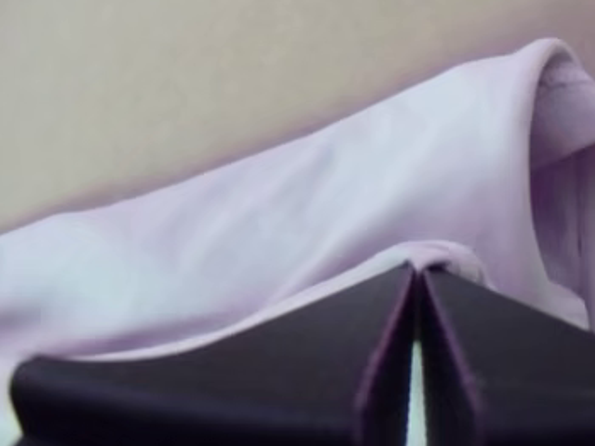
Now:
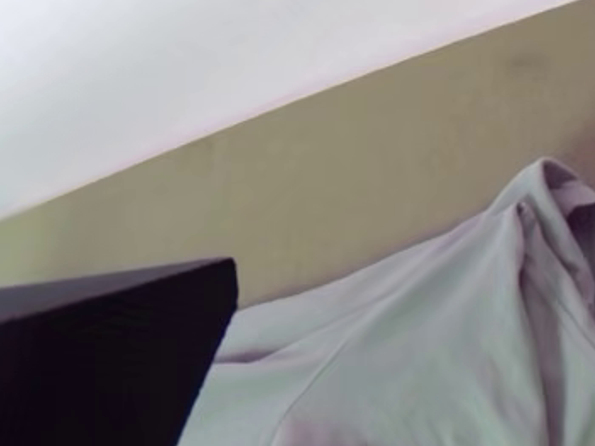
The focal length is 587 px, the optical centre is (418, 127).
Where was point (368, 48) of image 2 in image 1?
out of view
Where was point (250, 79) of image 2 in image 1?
out of view
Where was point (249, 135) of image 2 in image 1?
out of view
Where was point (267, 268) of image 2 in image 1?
[87, 148]
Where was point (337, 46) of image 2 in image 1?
out of view
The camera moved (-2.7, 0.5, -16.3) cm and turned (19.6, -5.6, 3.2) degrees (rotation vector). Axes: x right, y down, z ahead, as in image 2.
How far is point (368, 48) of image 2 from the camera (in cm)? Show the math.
In image 1: out of view, so can't triangulate
Depth: about 49.0 cm
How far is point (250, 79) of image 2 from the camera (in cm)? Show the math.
In image 1: out of view, so can't triangulate
Depth: about 50.2 cm
